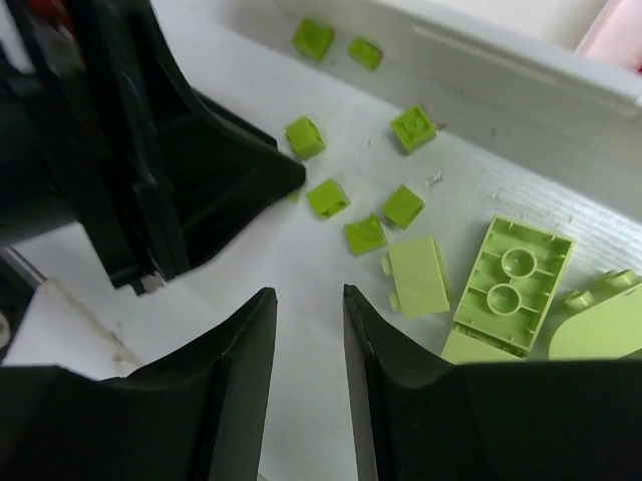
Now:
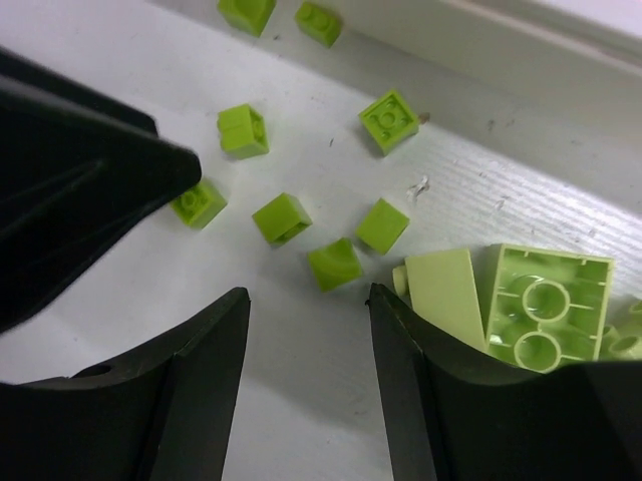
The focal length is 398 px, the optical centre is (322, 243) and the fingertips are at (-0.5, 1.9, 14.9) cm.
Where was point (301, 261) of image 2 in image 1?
[340, 232]
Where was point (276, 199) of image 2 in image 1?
[324, 184]
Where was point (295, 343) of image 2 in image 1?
[331, 295]
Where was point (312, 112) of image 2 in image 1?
[356, 120]
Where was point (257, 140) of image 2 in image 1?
[314, 140]
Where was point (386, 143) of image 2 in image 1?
[409, 144]
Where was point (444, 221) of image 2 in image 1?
[452, 206]
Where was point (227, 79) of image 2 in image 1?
[294, 94]
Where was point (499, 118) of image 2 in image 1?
[499, 128]
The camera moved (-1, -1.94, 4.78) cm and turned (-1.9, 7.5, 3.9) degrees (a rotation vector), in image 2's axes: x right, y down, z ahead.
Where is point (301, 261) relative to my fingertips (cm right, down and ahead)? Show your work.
In image 1: (340, 232)
Lens distortion: small
Without the rotation = (340, 232) rotated by (1.9, -7.5, -3.9) degrees = (287, 219)
Disparity in y = 219 - 261 = -42 px
Pixels from centre = 219 - 243 = -24 px
Depth = (focal length * move down - pixels from centre * move ahead) / disparity = (398 * (-1.94) - (-24) * 4.78) / (-42) = (-772.12 - (-114.72)) / (-42) = -657.4 / (-42) = 15.7 cm
Right of the camera = (x - centre x) * depth / focal length = (301 - 322) * 15.7 / 398 = -0.8 cm
Down from the camera = (y - centre y) * depth / focal length = (261 - 243) * 15.7 / 398 = 0.7 cm
Offset = (right, down, depth) - fingertips = (-0.8, 0.7, 15.7) - (-0.5, 1.9, 14.9) = (-0.3, -1.2, 0.8) cm
Would the fingertips close on that exact spot? maybe
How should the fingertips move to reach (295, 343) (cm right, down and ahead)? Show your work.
In image 1: (331, 295)
Lens distortion: small
Without the rotation = (331, 295) rotated by (1.9, -7.5, -3.9) degrees = (282, 283)
Disparity in y = 283 - 343 = -60 px
Pixels from centre = 283 - 243 = 40 px
Depth = (focal length * move down - pixels from centre * move ahead) / disparity = (398 * (-1.94) - 40 * 4.78) / (-60) = (-772.12 - 191.2) / (-60) = -963.32 / (-60) = 16.1 cm
Right of the camera = (x - centre x) * depth / focal length = (295 - 322) * 16.1 / 398 = -1.1 cm
Down from the camera = (y - centre y) * depth / focal length = (343 - 243) * 16.1 / 398 = 4.0 cm
Offset = (right, down, depth) - fingertips = (-1.1, 4.0, 16.1) - (-0.5, 1.9, 14.9) = (-0.6, 2.1, 1.2) cm
Would the fingertips close on that exact spot? no
